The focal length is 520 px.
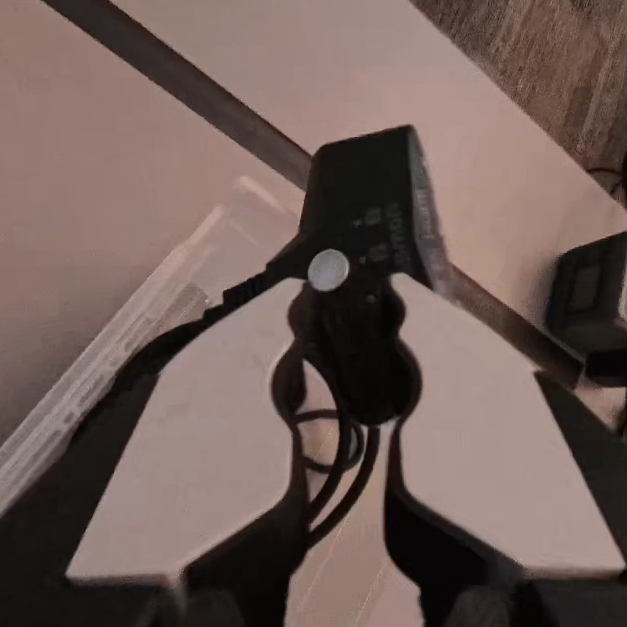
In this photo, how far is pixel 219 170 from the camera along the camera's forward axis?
0.294m

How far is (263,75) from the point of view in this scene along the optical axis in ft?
1.031

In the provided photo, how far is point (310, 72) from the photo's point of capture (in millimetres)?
328

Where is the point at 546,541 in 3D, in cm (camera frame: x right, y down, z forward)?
(3.0, 2.9, 6.4)

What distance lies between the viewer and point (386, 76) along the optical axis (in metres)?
0.353

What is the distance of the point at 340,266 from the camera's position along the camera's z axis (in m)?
0.138

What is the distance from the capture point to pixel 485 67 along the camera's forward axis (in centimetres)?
142.4

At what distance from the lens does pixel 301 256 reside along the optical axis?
14.9cm

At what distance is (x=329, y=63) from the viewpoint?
0.335m

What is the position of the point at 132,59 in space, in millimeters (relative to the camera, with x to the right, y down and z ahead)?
(-93, -134, 284)

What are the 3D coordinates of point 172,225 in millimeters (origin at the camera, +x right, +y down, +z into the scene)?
(-71, -46, 279)

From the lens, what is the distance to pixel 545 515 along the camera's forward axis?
0.067 metres

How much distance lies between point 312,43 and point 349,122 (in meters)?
0.054
